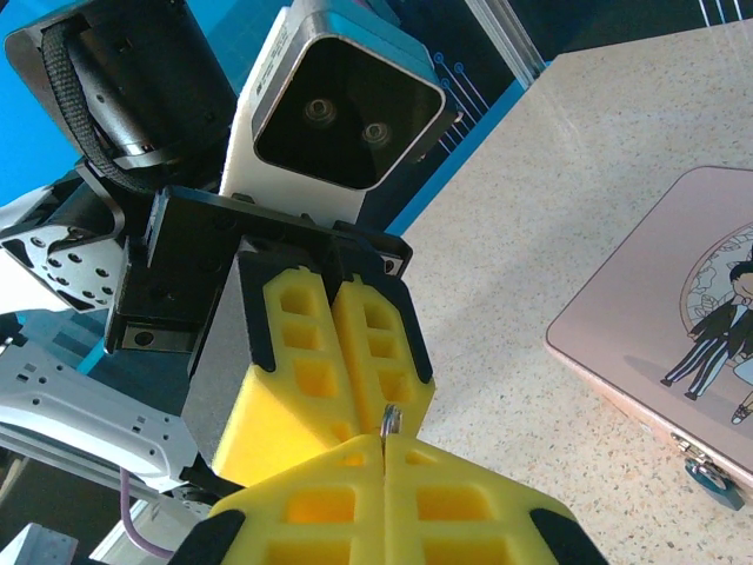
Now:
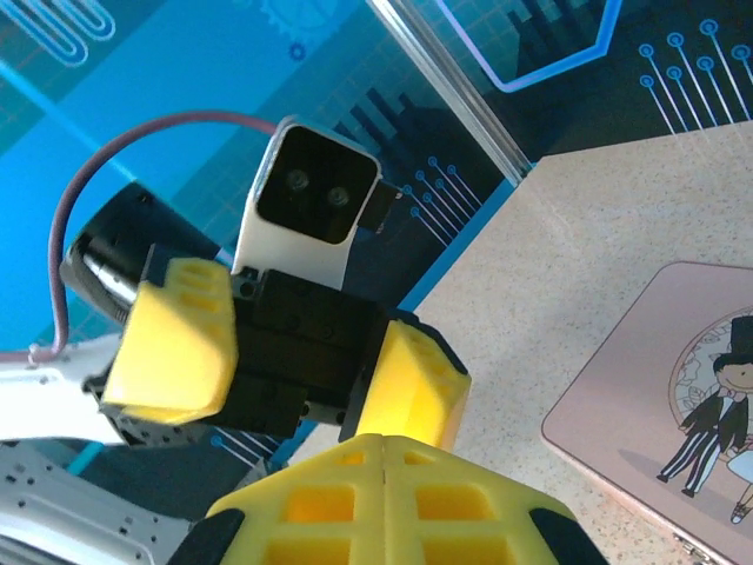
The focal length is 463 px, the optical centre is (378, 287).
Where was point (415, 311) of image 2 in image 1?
[414, 223]
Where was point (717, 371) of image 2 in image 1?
[733, 279]
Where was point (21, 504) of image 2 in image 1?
[36, 402]
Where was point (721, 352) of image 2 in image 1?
[740, 260]
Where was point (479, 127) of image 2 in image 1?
[491, 19]
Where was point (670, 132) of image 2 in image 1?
[704, 24]
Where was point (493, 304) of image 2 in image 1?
[498, 213]
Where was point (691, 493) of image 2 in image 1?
[693, 396]
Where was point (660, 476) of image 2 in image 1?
[664, 380]
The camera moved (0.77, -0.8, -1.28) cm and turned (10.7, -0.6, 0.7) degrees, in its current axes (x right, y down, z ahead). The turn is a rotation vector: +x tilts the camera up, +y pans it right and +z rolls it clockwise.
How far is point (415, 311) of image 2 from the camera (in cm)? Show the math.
Match in image 1: (414, 223)
Lens distortion: small
With the camera's turn undone = (414, 223) rotated by (-10.7, 0.6, -0.7) degrees = (418, 309)
Parallax in x = 418 − 415 = 3 px, too small to triangulate
Depth ≈ 79.2 cm
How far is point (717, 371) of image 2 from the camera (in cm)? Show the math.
Match in image 1: (733, 279)
Lens distortion: small
With the camera's turn undone = (733, 279) rotated by (-10.7, 0.6, -0.7) degrees = (746, 362)
Parallax in x = 746 − 717 = 29 px
Pixels from centre = 746 − 378 = 368 px
Depth = (focal length × move right − pixels from centre × move ahead) ÷ parallax = (463 × 0.77 − 368 × (-1.28)) ÷ 29 = (356.51 − (-471.04)) ÷ 29 = 827.55 ÷ 29 = 28.5 cm
